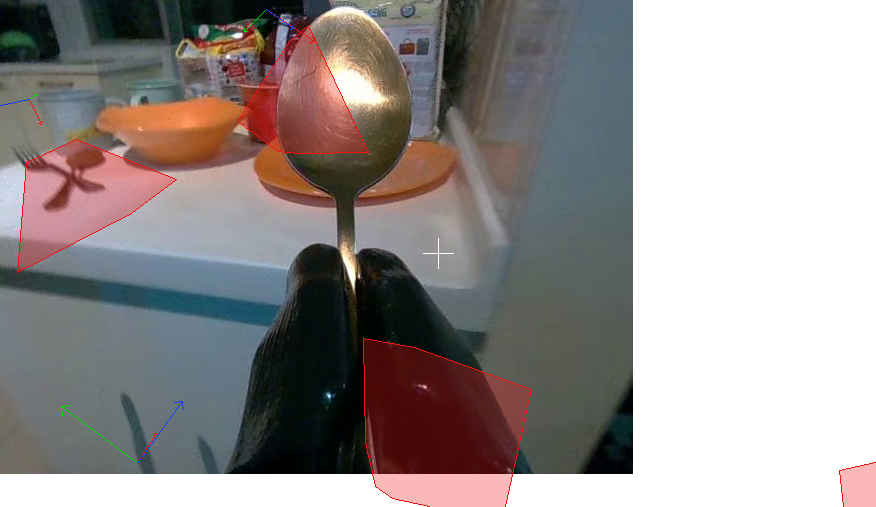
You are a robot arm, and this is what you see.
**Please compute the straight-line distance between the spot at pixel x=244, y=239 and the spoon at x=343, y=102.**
~22.0 cm.

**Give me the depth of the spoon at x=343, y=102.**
~11.4 cm.

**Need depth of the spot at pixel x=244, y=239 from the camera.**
~31.9 cm.

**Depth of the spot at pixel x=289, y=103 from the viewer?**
~11.8 cm.

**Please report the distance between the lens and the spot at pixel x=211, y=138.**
~47.3 cm.

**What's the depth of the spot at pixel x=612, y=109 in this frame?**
~18.9 cm.

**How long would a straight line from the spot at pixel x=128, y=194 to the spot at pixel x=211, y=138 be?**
~11.5 cm.

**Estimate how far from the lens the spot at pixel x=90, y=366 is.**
~41.7 cm.

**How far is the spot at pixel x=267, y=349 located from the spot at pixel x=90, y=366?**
~43.5 cm.

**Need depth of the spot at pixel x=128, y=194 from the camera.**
~41.6 cm.

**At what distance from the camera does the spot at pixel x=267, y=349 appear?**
~6.7 cm.

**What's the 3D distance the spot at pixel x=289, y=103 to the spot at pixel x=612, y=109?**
~16.3 cm.

